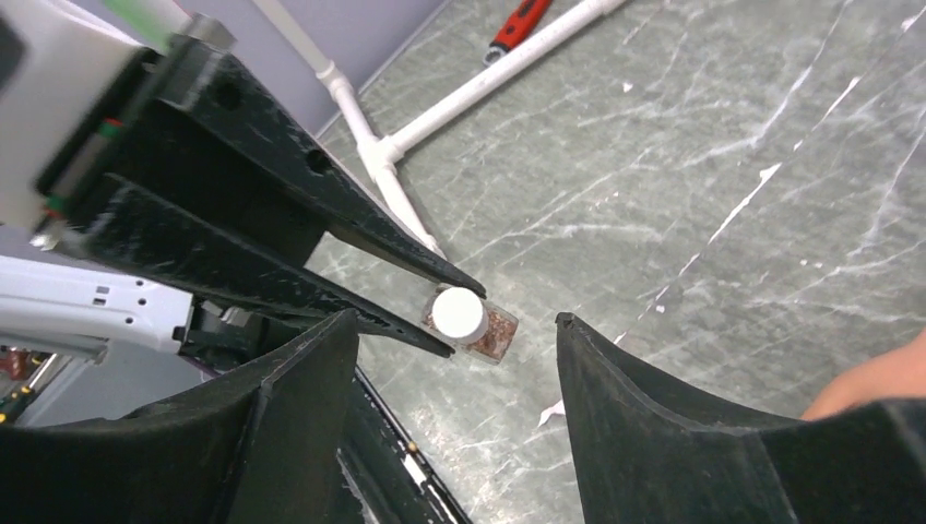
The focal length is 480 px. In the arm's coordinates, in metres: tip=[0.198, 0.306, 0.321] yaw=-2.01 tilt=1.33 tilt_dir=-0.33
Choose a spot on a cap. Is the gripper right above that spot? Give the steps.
Cap: pixel (456, 312)
Going straight down, the gripper lands at: (453, 319)
Offset right in the picture ≈ 0.003 m
Offset up in the picture ≈ 0.000 m
Picture right, in the arm's axes = (cos(yaw), sin(yaw)) = (cos(-2.01), sin(-2.01)) = (-0.425, -0.905)
Picture up, in the arm's axes = (-sin(yaw), cos(yaw)) = (0.905, -0.425)
Move = offset right × picture right + offset up × picture up = 0.003 × (-0.425, -0.905) + 0.000 × (0.905, -0.425) = (-0.001, -0.003) m
Goal = tip + move = (0.198, 0.306) + (-0.001, -0.003) = (0.197, 0.303) m
Distance to move = √((-0.001)² + (-0.003)²) = 0.003 m
Lined up (within 0.02 m)? 0.003 < 0.02, so yes
